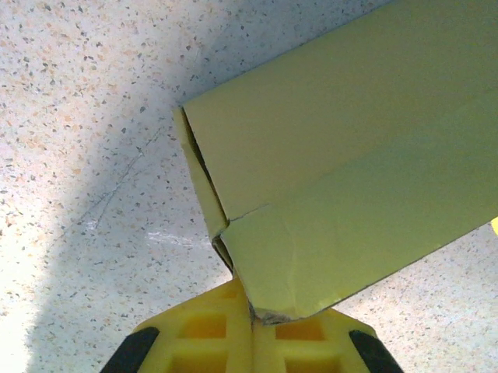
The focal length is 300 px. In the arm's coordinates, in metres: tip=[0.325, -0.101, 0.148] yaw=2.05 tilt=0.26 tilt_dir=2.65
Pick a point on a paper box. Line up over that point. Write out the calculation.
Paper box: pixel (400, 182)
Going straight down, the gripper lands at: (213, 174)
Error right in the picture ≈ 0.042 m
Error up in the picture ≈ 0.035 m (measured in the arm's xy plane; from this camera angle, the point appears below the landing spot)
Picture right, in the arm's axes = (cos(yaw), sin(yaw)) = (cos(2.05), sin(2.05)) = (-0.461, 0.887)
Picture up, in the arm's axes = (-sin(yaw), cos(yaw)) = (-0.887, -0.461)
Move = error right * picture right + error up * picture up = 0.042 * (-0.461, 0.887) + 0.035 * (-0.887, -0.461) = (-0.050, 0.021) m
Target = tip + move = (0.325, -0.101) + (-0.050, 0.021) = (0.275, -0.080) m
Distance to move = sqrt((-0.050)^2 + 0.021^2) = 0.054 m
Lined up to begin with (within 0.02 m)? 0.054 >= 0.02, so no
